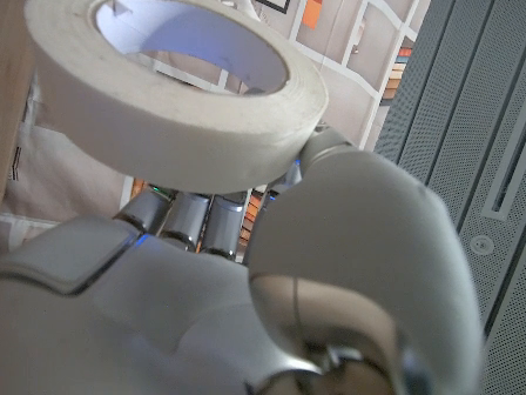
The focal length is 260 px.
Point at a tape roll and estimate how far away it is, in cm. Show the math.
Position in the image: (200, 141)
Edges: (33, 39), (309, 134)
Apparent size = sqrt((309 - 33)^2 + (134 - 39)^2) = 292 px
Actual size: about 8.6 cm
Distance from the camera = focal length * actual size / apparent size = 260 * 8.6 / 292 = 7.7 cm
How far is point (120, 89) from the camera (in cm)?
7.0
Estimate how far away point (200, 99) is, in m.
0.075
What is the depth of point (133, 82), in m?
0.073
